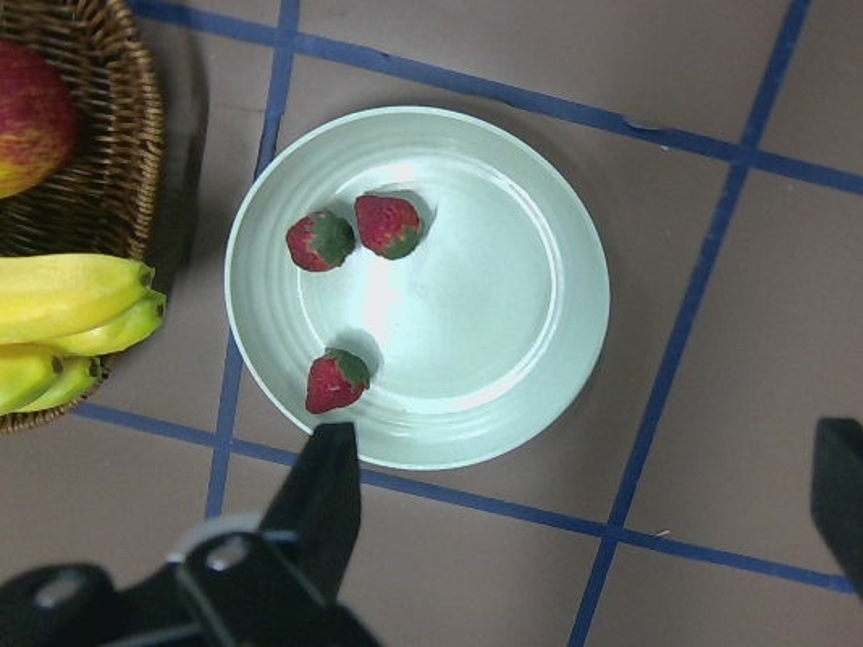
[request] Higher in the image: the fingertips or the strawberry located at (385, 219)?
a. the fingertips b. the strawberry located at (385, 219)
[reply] b. the strawberry located at (385, 219)
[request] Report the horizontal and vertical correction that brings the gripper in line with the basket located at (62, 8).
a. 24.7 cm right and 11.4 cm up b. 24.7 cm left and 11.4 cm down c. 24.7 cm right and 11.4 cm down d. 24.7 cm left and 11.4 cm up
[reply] d. 24.7 cm left and 11.4 cm up
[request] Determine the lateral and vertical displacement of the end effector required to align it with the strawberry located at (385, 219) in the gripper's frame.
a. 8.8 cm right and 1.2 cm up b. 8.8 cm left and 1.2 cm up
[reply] b. 8.8 cm left and 1.2 cm up
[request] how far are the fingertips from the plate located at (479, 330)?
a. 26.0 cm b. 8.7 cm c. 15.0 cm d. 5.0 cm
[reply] a. 26.0 cm
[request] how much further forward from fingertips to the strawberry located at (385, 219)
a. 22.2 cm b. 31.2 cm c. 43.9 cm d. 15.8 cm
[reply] a. 22.2 cm
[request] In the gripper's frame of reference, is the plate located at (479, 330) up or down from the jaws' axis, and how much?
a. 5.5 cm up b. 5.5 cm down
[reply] b. 5.5 cm down
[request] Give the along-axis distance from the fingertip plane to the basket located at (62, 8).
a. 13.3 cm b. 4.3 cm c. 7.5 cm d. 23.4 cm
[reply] d. 23.4 cm
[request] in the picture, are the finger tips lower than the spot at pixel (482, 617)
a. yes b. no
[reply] b. no
